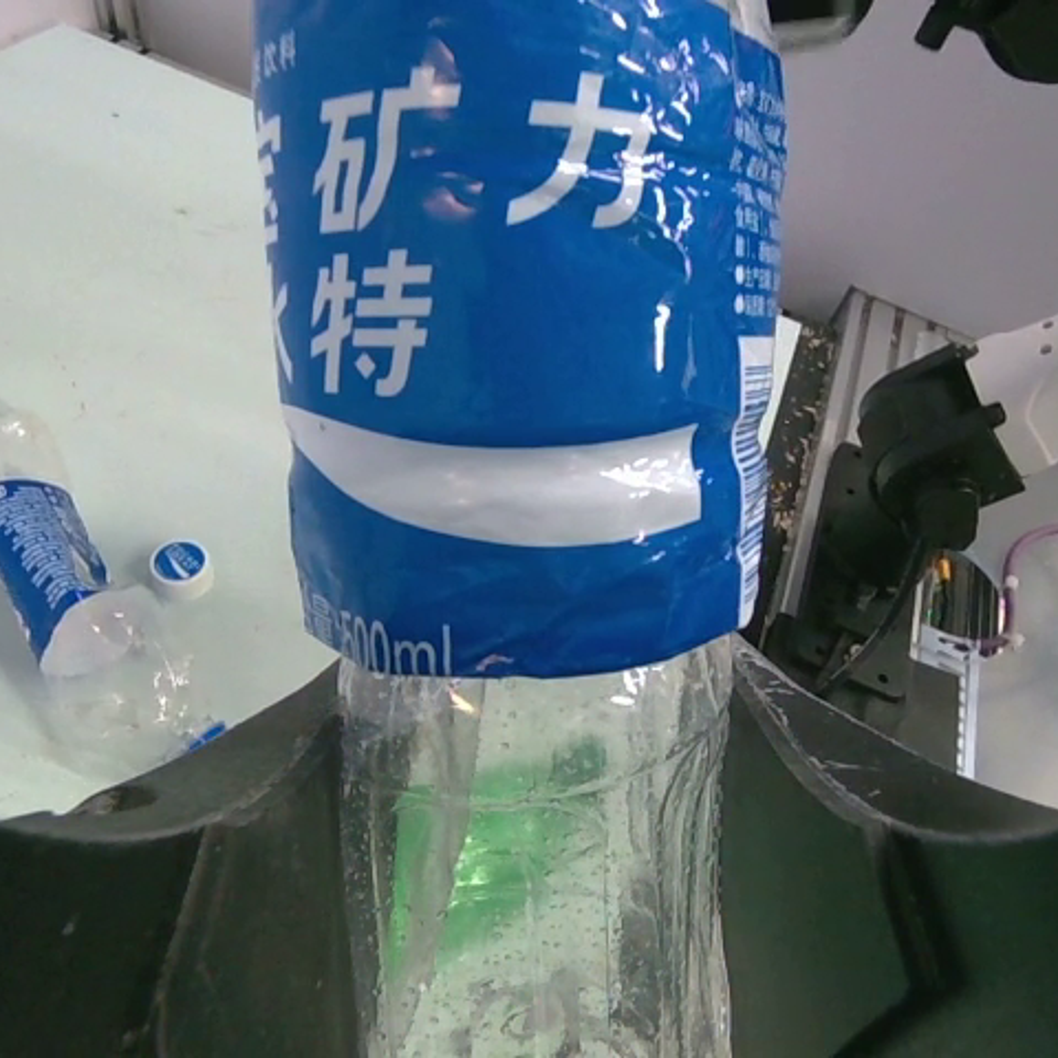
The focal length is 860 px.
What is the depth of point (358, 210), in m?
0.077
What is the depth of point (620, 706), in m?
0.097
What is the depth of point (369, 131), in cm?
7.5
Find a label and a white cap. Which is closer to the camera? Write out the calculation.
Label: at (23, 523), depth ≈ 38.3 cm
White cap: at (179, 567), depth ≈ 44.5 cm
Depths: 38.3 < 44.5
Answer: label
